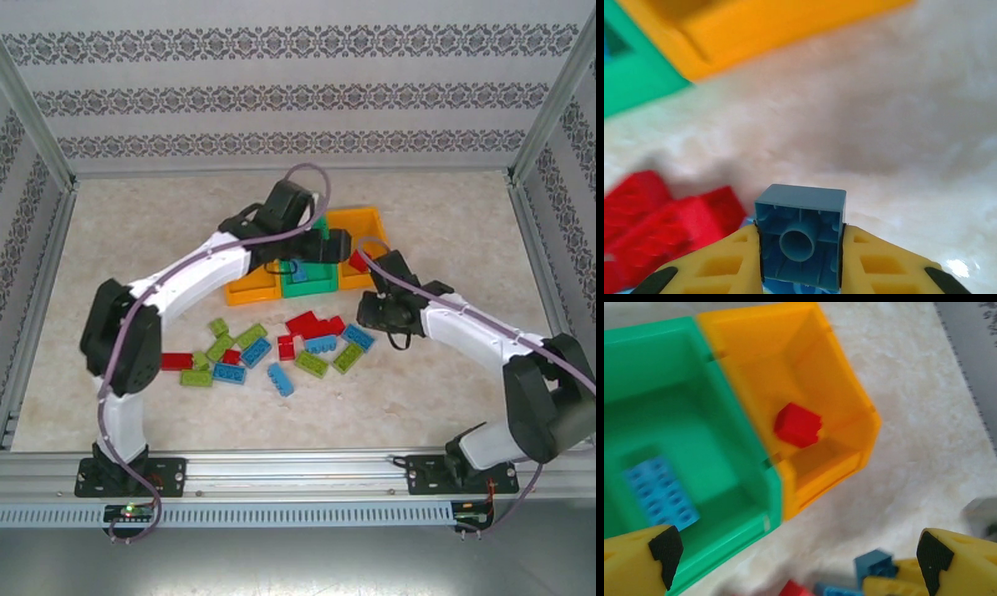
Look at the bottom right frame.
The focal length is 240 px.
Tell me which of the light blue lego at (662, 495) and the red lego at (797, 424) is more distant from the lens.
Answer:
the red lego
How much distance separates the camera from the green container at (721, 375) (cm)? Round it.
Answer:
18 centimetres
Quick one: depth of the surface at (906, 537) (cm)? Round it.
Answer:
32 centimetres
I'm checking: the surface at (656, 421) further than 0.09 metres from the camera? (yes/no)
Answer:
yes
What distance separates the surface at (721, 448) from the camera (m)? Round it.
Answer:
0.24 metres
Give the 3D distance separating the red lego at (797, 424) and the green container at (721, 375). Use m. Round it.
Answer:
0.09 metres
